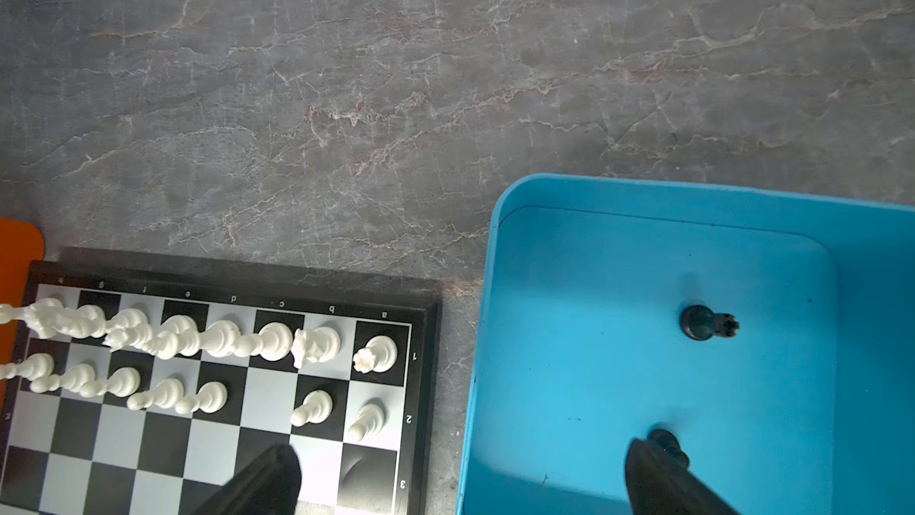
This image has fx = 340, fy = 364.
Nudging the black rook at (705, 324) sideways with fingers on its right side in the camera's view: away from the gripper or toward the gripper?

Toward the gripper

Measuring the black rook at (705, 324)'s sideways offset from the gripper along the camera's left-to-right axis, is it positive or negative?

Positive

